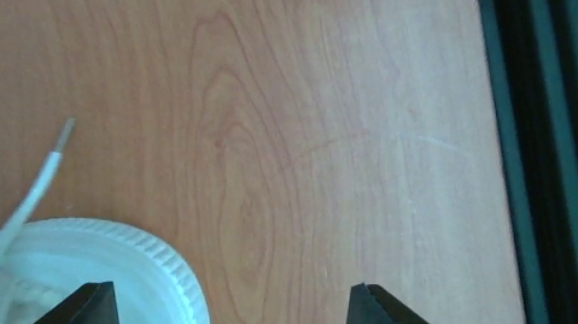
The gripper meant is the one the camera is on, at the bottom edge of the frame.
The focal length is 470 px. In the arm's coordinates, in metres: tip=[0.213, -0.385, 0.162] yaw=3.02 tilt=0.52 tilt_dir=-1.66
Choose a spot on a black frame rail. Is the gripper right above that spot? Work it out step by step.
Black frame rail: pixel (560, 153)
Spot straight below the gripper: (238, 235)
Error right in the image ≈ 0.164 m
Error up in the image ≈ 0.041 m
Image right, in the arm's axes = (cos(yaw), sin(yaw)) = (cos(3.02), sin(3.02)) = (-0.993, 0.121)
Image up, in the arm's axes = (-sin(yaw), cos(yaw)) = (-0.121, -0.993)
Move = error right × image right + error up × image up = 0.164 × (-0.993, 0.121) + 0.041 × (-0.121, -0.993) = (-0.168, -0.021) m
New position = tip + move = (0.213, -0.385) + (-0.168, -0.021) = (0.045, -0.406) m
Length of the move = √((-0.168)² + (-0.021)²) = 0.169 m
Lined up (within 0.02 m)? 0.169 ≥ 0.02, so no
